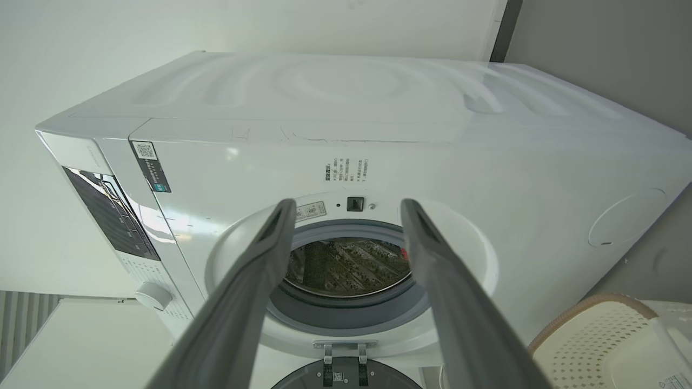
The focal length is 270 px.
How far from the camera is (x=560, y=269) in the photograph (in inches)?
16.65

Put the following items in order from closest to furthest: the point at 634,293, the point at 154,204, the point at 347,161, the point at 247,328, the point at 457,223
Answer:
the point at 247,328
the point at 347,161
the point at 154,204
the point at 457,223
the point at 634,293

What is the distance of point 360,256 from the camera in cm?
81.3

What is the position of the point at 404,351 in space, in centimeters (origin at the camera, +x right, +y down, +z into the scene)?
(13.7, 36.2, 59.0)

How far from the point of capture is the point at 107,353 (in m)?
1.093

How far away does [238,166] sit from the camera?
0.286 m

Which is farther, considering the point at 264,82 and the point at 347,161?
the point at 264,82

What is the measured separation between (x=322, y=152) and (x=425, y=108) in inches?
6.85

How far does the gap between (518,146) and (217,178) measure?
33.3 cm

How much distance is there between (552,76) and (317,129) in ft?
2.079

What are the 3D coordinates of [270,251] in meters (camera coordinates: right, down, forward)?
(-0.024, 0.019, 0.085)

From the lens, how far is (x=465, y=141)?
0.285 metres

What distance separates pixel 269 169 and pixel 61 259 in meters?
1.514

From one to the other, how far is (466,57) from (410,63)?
27.7 centimetres

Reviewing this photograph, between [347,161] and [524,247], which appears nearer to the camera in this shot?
[347,161]

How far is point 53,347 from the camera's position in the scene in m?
1.082

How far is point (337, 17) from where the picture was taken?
70.7cm

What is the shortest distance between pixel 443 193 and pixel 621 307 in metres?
0.319

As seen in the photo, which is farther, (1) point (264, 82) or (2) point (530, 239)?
(1) point (264, 82)

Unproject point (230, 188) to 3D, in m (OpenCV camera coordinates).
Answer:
(-0.131, -0.003, 0.304)

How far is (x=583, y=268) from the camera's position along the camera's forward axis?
427 millimetres

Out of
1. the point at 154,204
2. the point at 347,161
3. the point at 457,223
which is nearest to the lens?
the point at 347,161

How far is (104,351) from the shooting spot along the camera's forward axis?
1102 mm
